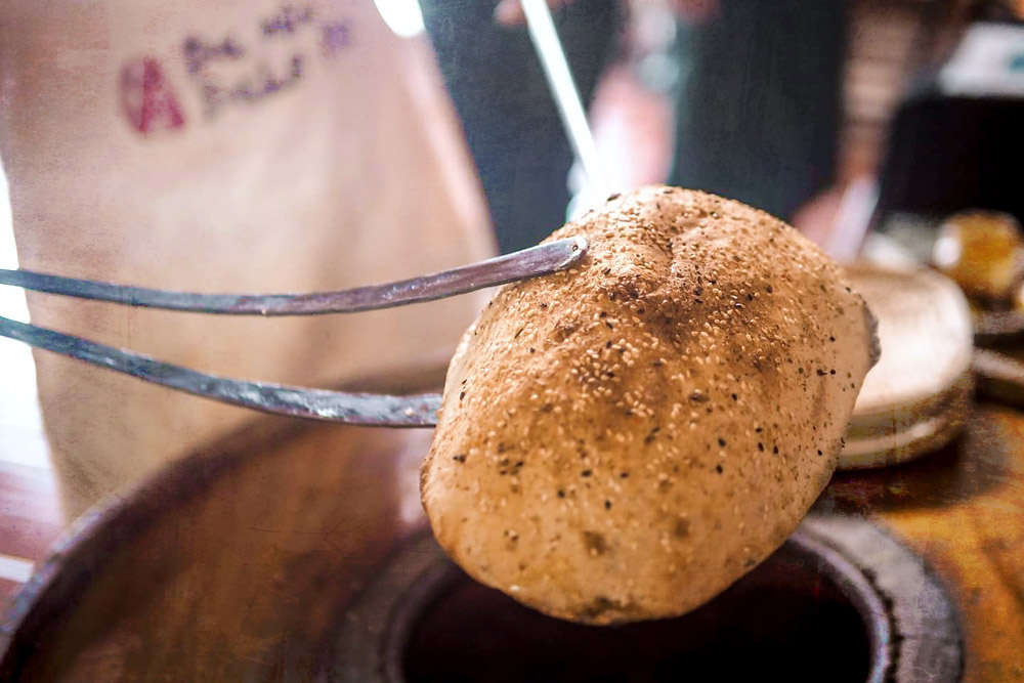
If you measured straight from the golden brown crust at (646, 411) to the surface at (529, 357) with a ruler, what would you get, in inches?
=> 2.0 in
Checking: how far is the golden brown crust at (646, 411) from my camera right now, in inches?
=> 13.2 in
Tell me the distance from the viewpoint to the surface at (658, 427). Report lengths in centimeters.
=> 33.4 cm
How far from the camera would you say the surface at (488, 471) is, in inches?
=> 13.4 in
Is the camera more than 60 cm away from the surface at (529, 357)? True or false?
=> false
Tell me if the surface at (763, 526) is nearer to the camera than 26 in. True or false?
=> true
